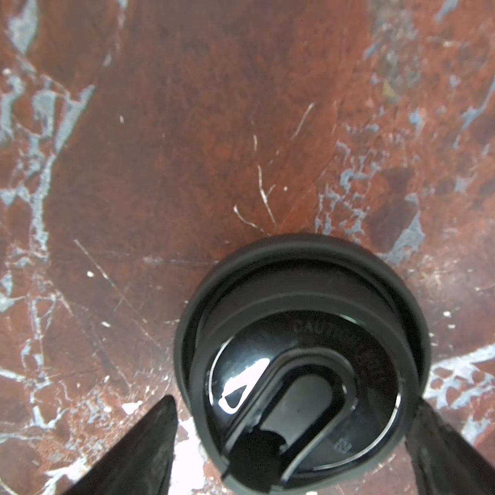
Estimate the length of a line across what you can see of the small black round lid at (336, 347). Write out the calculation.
Real size ≈ 8.1 cm
Endpoints: (185, 400), (423, 318)
Size in pixels = √((423 − 185)² + (400 − 318)²) = 252 px
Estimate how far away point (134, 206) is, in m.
0.090
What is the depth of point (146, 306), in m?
0.100
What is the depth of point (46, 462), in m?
0.124
